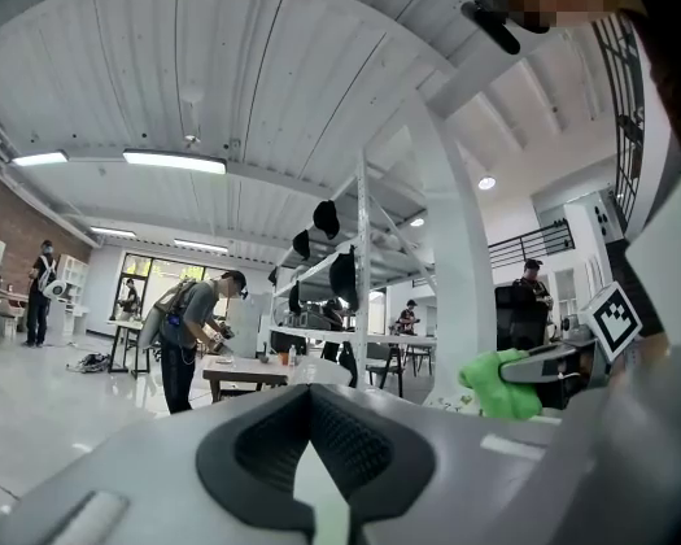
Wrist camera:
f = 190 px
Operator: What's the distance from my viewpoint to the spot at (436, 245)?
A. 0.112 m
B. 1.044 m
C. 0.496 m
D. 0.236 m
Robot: B
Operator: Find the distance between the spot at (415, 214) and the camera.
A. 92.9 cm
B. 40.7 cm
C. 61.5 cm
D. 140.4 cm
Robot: D
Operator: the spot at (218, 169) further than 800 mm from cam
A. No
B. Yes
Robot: B
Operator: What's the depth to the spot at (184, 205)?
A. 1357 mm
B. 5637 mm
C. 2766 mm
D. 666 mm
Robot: C
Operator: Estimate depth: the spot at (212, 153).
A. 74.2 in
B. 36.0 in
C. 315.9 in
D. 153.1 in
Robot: A
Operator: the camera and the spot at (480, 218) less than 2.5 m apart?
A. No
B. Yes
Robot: B
